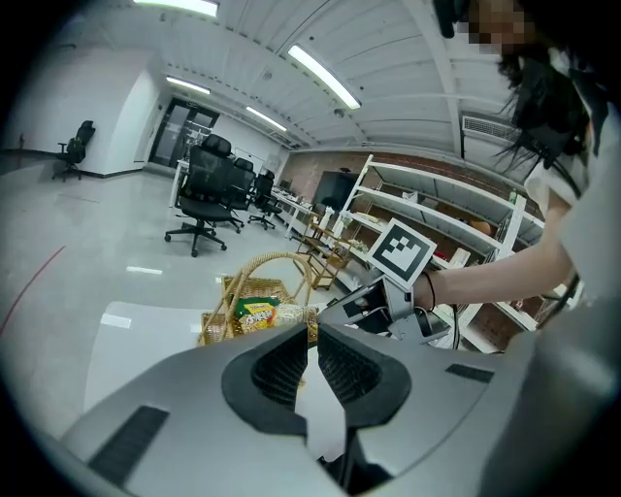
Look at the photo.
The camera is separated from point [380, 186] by 2.32 m.
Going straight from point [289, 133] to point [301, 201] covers 2.48 m.
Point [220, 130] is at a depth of 3.51 m.
